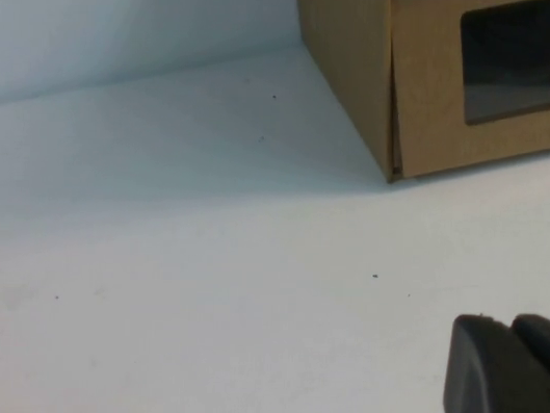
**Check the photo: how much farther is the spot at 298,65 than the spot at 208,136?
a: 1.2 centimeters b: 2.6 centimeters c: 11.9 centimeters d: 5.6 centimeters**
c

**What's nearer the camera in this picture, the spot at 476,235 or the spot at 488,402?
a: the spot at 476,235 b: the spot at 488,402**
b

**The spot at 209,303 — depth?
a: 86.0 centimeters b: 40.2 centimeters**
b

**Camera distance of the spot at 391,77?
a: 44.8 centimeters b: 23.8 centimeters**
a

**I'd like the distance from the camera to the spot at 524,28.
a: 44.7 centimeters b: 88.1 centimeters**
a

**Distance of the spot at 298,65 relative to the spot at 391,77?
a: 58.3 centimeters b: 7.6 centimeters c: 29.6 centimeters d: 15.0 centimeters**
c

